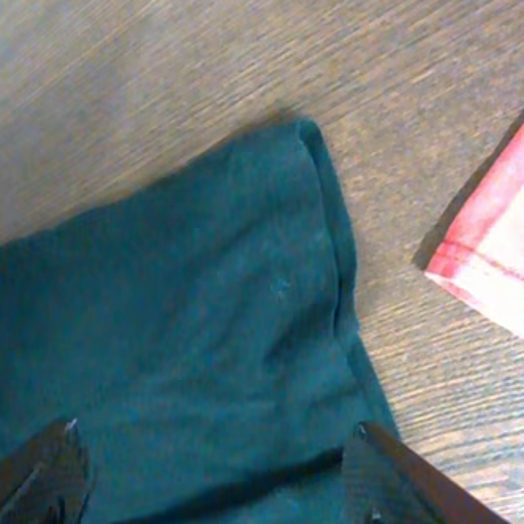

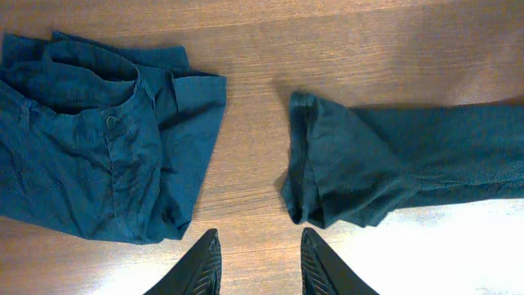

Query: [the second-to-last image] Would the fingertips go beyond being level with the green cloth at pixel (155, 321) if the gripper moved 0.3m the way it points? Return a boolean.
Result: true
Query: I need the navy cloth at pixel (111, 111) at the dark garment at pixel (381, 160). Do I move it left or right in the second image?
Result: right
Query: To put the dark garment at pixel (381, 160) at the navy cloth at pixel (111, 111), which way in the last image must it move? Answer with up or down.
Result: up
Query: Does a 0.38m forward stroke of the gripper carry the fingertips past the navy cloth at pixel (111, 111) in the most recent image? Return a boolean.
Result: true
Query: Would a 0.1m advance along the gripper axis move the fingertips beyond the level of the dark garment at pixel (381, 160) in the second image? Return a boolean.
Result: false
